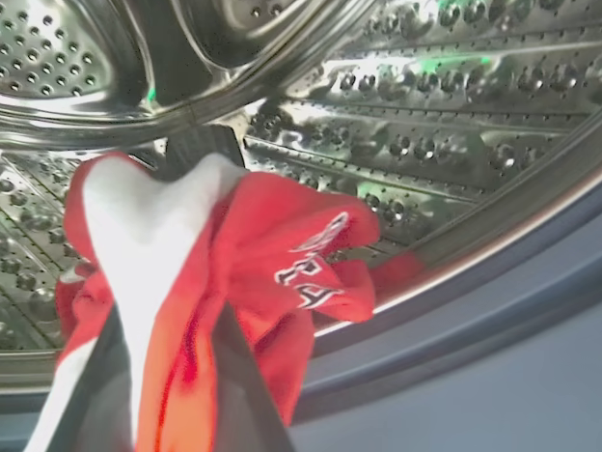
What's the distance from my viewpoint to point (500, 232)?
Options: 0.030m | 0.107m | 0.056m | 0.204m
0.204m
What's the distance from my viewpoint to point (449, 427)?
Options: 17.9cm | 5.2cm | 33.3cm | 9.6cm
17.9cm
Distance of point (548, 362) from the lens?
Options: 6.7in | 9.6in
6.7in
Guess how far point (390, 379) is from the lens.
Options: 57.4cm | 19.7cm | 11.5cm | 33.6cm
19.7cm
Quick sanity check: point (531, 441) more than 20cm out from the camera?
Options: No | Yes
No
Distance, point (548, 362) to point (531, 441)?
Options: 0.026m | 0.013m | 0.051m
0.026m
